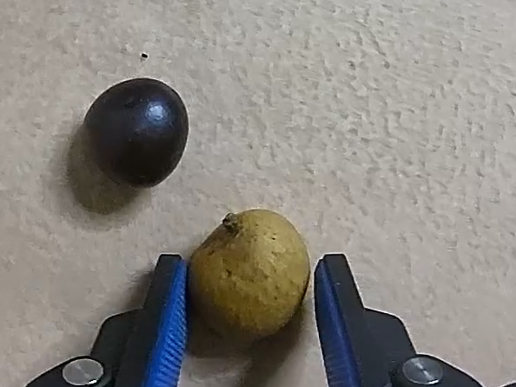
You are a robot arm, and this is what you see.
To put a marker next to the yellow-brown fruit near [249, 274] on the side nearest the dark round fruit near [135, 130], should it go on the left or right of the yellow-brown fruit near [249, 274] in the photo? left
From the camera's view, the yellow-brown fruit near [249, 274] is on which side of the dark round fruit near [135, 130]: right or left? right
